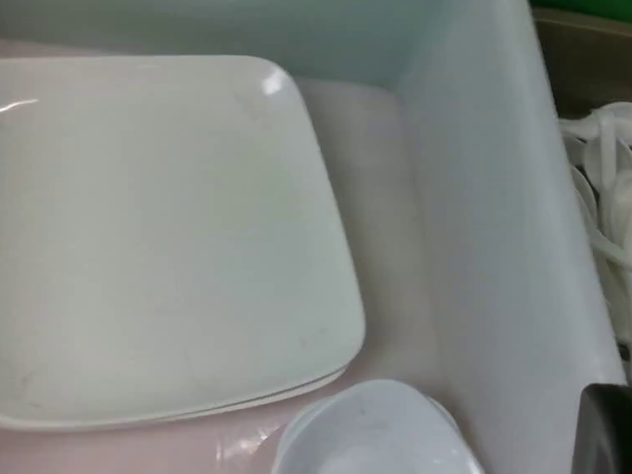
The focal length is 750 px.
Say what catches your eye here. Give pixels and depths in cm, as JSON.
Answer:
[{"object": "white bin", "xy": [511, 188], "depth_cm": 46.0}]

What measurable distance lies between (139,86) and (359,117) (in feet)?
0.561

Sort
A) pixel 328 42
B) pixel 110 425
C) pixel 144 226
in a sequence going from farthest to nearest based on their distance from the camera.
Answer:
pixel 328 42, pixel 144 226, pixel 110 425

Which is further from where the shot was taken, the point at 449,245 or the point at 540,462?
the point at 449,245

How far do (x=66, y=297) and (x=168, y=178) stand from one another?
102mm

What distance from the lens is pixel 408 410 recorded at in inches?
17.77

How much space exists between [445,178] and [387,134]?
0.252 feet

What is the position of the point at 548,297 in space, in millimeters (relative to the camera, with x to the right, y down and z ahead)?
(133, 35, 421)

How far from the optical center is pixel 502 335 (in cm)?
46.1

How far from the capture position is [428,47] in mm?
562

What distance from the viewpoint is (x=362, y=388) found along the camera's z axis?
1.474 feet

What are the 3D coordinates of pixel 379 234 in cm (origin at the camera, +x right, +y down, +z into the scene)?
(4.7, -0.2, 55.1)

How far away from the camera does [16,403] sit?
40.3 cm

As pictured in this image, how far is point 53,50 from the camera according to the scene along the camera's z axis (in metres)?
0.544

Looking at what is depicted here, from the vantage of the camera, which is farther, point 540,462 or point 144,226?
point 144,226

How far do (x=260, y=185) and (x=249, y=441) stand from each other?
0.557 ft

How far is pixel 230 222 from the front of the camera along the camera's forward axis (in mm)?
500

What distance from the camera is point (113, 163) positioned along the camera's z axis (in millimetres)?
496
